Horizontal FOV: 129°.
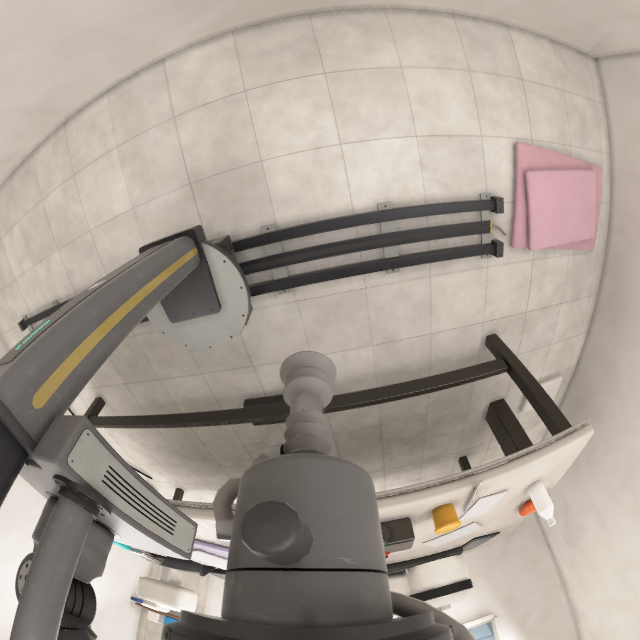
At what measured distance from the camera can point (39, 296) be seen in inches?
44.70

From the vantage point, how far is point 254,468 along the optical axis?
0.07 m

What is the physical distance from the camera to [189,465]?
73.81 inches

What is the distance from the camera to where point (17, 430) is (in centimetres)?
18.4

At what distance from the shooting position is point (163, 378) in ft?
4.68

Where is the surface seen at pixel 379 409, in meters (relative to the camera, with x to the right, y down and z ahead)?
(0.345, 0.518, 1.565)

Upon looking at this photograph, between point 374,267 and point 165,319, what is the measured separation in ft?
2.76

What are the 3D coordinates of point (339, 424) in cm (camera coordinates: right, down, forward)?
(11.7, 62.5, 161.8)

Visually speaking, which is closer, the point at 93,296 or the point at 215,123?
the point at 93,296

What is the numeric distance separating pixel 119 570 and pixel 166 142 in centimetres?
374.0

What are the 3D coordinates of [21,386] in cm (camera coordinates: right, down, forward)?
(-38.2, 8.5, 21.0)

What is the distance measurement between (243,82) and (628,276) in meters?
2.17

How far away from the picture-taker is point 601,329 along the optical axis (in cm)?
121.9

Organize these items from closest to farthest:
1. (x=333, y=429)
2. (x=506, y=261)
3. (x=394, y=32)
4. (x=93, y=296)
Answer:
(x=93, y=296) → (x=394, y=32) → (x=506, y=261) → (x=333, y=429)

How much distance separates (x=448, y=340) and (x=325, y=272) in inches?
28.89

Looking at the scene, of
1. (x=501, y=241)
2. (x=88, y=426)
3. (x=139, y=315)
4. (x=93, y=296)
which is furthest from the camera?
(x=501, y=241)

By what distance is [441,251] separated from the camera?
108.1cm

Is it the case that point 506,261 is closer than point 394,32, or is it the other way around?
point 394,32

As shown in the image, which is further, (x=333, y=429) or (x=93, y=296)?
(x=333, y=429)

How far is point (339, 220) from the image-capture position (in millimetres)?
1016

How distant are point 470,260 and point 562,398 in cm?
170.7

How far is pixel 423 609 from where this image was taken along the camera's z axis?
0.04 meters

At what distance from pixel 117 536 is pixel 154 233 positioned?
3.642ft
